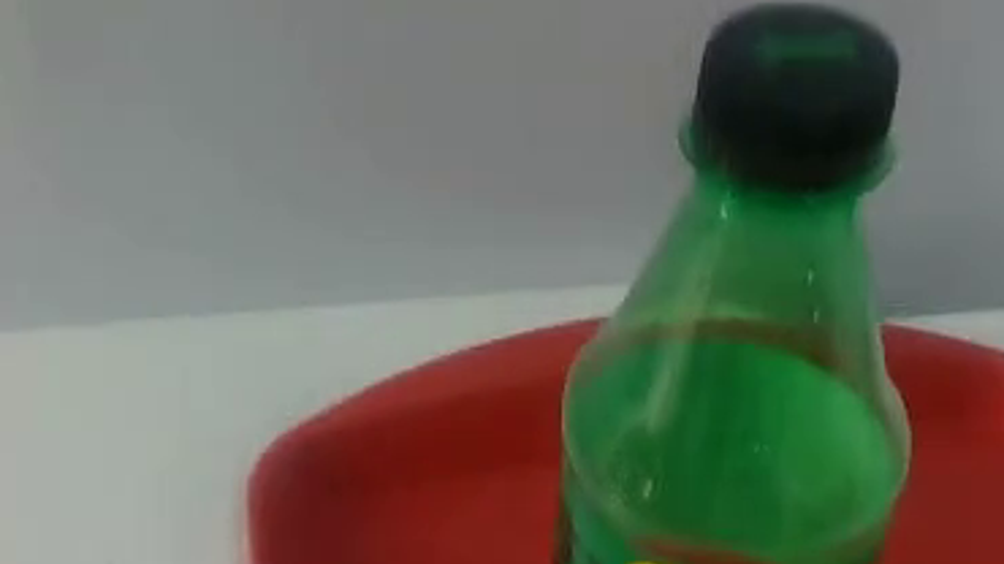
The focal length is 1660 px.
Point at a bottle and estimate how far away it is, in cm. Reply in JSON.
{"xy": [736, 424], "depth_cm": 28.0}
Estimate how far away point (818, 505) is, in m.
0.283
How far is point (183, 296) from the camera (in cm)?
56.3
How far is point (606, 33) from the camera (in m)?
0.511
